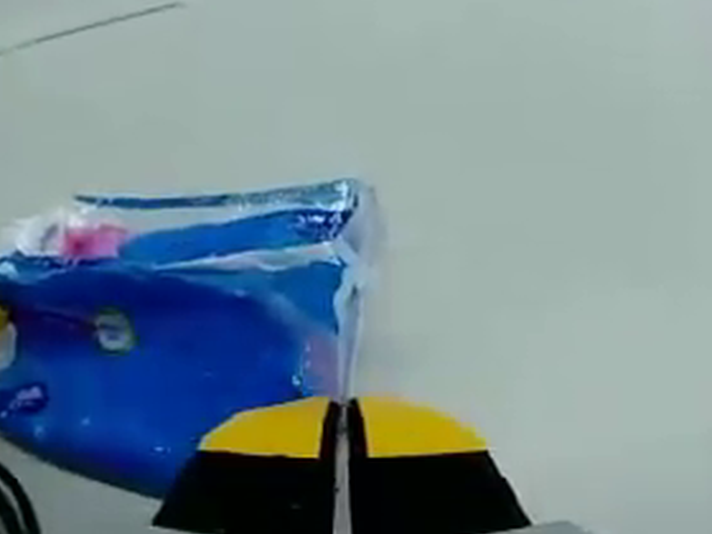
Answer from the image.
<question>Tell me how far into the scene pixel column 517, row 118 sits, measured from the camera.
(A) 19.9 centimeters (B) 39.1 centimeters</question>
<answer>(A) 19.9 centimeters</answer>
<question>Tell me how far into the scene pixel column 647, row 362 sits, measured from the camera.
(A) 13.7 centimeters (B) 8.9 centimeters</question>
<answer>(A) 13.7 centimeters</answer>
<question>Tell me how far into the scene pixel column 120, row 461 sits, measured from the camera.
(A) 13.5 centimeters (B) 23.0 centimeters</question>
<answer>(A) 13.5 centimeters</answer>
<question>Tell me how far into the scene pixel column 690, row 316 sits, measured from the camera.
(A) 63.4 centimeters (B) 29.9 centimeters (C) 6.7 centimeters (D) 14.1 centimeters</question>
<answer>(D) 14.1 centimeters</answer>
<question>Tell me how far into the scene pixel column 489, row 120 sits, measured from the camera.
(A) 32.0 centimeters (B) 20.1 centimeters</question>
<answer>(B) 20.1 centimeters</answer>
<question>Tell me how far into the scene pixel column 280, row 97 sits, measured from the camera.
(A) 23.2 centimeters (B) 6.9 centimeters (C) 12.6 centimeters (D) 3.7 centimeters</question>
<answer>(A) 23.2 centimeters</answer>
